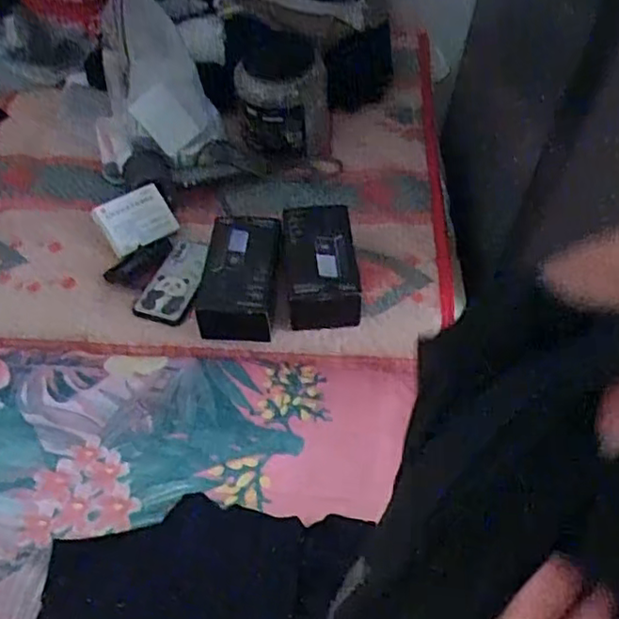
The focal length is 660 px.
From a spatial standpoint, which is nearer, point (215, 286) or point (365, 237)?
point (215, 286)

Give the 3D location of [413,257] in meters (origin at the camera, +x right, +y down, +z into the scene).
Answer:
(0.162, -0.081, 1.025)

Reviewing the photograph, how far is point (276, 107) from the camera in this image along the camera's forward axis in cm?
108.3

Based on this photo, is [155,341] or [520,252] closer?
[520,252]

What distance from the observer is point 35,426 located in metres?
0.812

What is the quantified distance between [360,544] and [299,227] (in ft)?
1.554

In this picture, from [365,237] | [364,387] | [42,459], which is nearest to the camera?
[42,459]

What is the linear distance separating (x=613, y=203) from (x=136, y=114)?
0.768 m

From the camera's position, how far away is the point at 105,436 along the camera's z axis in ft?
2.654

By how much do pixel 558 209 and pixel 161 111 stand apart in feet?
2.245

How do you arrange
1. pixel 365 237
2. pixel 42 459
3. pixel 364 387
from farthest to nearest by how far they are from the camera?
pixel 365 237
pixel 364 387
pixel 42 459

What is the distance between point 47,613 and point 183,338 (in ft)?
1.273

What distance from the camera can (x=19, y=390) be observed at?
83.2 cm

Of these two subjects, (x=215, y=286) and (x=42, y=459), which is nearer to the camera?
(x=42, y=459)

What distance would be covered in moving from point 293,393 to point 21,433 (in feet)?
1.110

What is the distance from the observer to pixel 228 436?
812 mm

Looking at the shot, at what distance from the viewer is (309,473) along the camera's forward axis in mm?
796

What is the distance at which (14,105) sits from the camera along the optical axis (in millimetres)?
1213

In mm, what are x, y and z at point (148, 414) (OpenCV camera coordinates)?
(-203, 132, 825)

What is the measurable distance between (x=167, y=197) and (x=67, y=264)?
19.7 centimetres

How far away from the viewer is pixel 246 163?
3.747 ft

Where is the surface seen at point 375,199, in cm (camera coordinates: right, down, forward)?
(11.8, -19.5, 116.7)

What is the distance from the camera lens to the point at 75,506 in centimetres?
75.9
